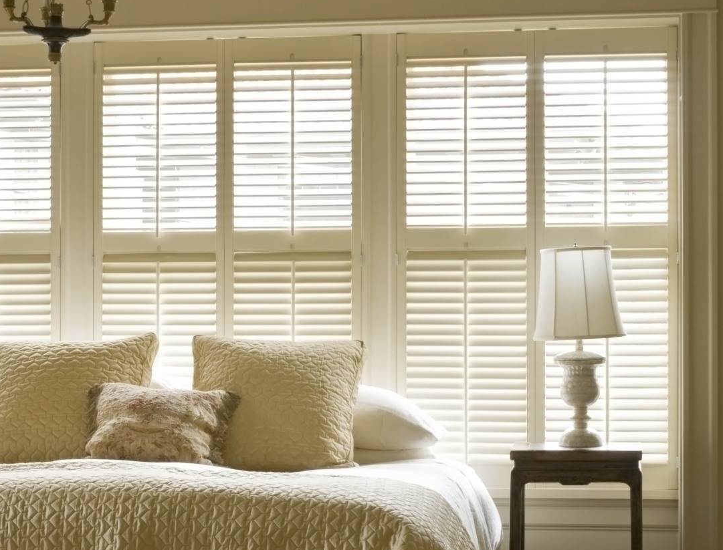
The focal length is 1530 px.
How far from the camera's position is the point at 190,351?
226 inches

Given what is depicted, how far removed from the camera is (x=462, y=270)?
5.67m

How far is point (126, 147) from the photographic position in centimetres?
585

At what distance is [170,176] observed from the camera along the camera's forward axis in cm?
582

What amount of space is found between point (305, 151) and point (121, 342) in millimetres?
1044

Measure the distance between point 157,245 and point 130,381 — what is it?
2.54 feet

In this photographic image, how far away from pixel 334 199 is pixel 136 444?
1445 millimetres

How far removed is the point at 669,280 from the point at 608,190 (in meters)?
0.39

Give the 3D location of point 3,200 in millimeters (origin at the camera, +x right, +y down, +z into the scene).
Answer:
(-1379, -290, 5869)

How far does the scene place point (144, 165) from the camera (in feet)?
19.1

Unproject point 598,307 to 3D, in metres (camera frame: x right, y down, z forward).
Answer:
(0.79, 0.11, 5.20)

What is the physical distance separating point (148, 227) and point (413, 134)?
1.06 meters

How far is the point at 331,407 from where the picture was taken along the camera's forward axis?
16.5 ft

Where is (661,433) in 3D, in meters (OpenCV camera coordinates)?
(1.08, 0.57, 5.56)

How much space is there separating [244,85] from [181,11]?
0.36 meters

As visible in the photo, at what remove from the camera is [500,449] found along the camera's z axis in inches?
221

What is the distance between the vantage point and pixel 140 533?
12.5ft

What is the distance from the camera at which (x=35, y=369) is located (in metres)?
5.15
